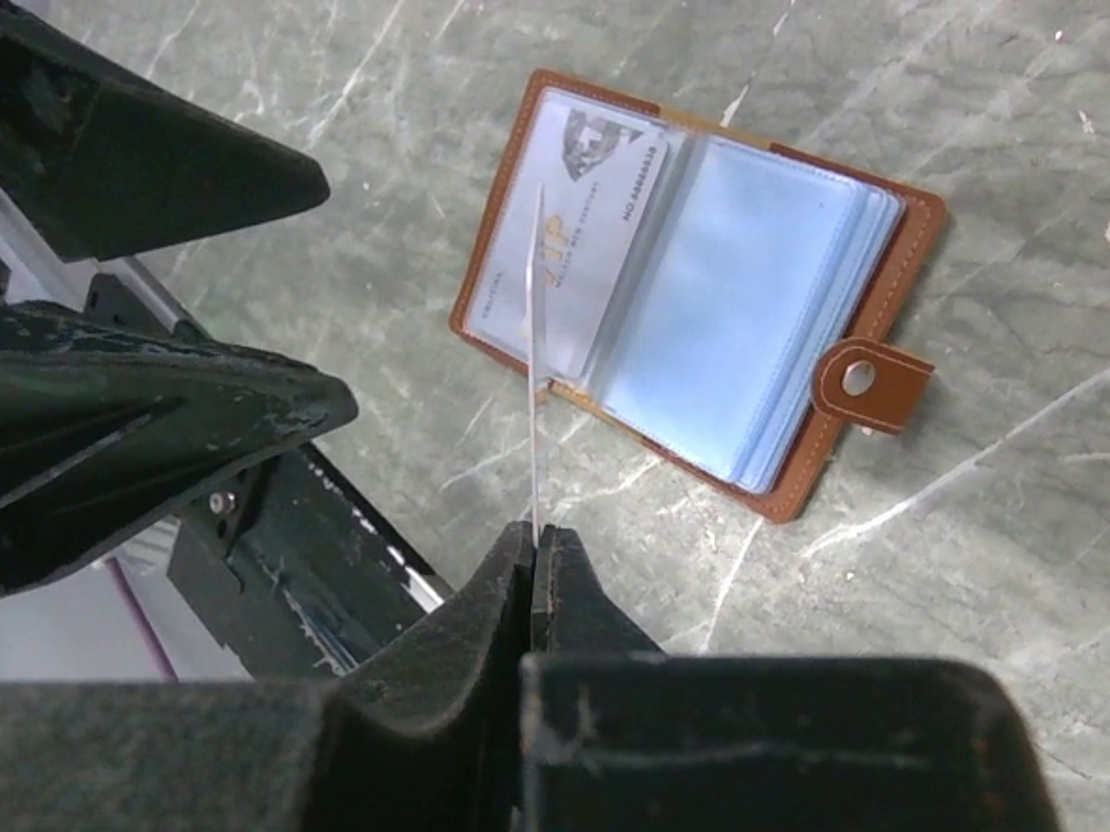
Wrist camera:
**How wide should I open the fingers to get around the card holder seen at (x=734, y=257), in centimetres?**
Roughly 9.9 centimetres

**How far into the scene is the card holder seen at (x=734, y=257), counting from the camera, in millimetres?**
Roughly 248 millimetres

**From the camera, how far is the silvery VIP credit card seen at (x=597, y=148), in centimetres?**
Roughly 27.8 centimetres

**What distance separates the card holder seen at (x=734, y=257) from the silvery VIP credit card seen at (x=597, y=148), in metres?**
Roughly 0.068 metres

